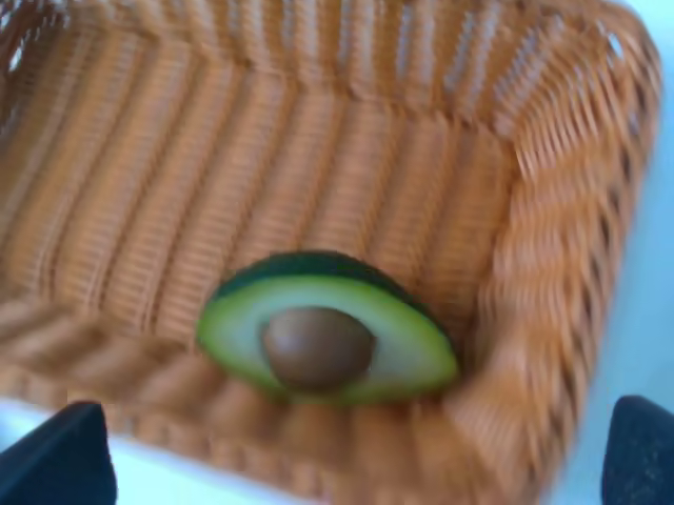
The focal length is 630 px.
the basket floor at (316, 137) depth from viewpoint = 273 mm
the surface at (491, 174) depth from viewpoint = 265 mm
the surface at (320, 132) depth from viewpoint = 273 mm
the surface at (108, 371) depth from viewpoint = 230 mm
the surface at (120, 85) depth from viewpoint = 287 mm
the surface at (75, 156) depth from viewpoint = 283 mm
